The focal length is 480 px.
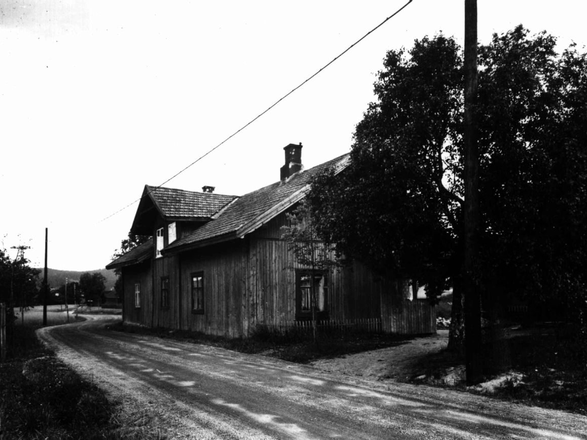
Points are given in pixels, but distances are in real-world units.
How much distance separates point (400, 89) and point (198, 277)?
1381 cm

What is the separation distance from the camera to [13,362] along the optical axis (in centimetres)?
1174

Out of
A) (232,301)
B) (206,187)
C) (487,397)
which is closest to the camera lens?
(487,397)

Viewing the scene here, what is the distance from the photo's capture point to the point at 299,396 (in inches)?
314

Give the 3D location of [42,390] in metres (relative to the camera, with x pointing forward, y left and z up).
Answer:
(7.64, 3.97, -2.70)

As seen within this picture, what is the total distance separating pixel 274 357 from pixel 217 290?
22.1ft

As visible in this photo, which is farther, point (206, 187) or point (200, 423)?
point (206, 187)

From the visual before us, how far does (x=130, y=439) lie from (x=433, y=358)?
8.19 m

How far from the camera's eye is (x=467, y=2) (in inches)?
374

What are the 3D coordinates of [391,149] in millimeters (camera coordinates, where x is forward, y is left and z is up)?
(10381, -2119, 1512)

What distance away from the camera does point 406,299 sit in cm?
1903

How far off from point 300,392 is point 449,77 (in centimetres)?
733

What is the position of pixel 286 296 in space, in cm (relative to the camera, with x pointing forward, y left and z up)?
(1856, 27, -296)

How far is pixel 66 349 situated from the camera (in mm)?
15519

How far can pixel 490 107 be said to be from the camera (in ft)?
30.2

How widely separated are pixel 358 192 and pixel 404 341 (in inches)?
293

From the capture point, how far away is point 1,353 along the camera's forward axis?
39.8 feet

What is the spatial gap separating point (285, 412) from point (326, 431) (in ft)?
3.49

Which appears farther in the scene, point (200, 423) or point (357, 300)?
point (357, 300)

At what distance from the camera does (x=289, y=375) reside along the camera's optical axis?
1025 cm

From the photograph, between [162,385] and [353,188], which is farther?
[353,188]

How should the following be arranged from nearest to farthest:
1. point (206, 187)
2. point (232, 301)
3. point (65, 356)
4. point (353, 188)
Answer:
point (353, 188)
point (65, 356)
point (232, 301)
point (206, 187)

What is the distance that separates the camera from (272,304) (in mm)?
18254
